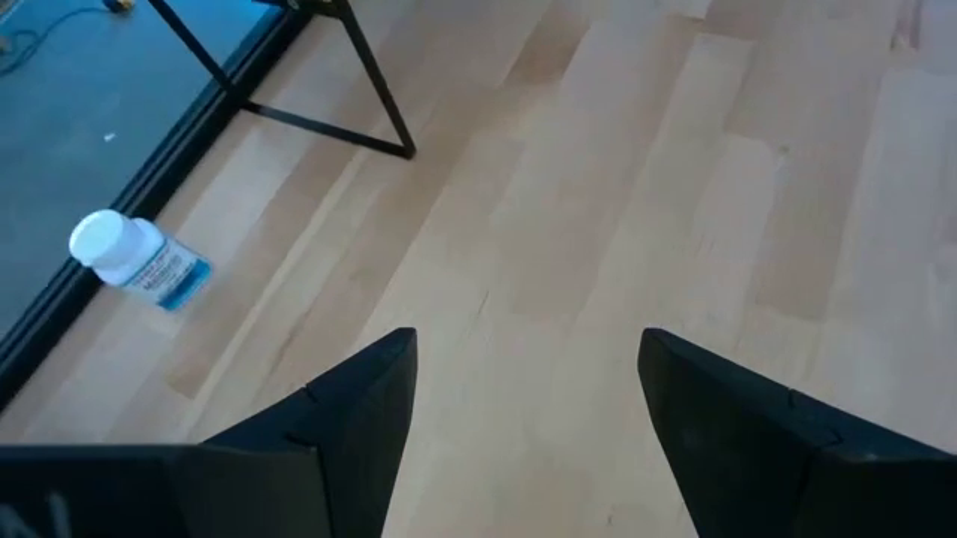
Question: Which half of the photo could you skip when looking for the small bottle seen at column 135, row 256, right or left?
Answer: right

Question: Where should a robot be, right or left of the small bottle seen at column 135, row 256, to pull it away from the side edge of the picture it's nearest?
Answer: right

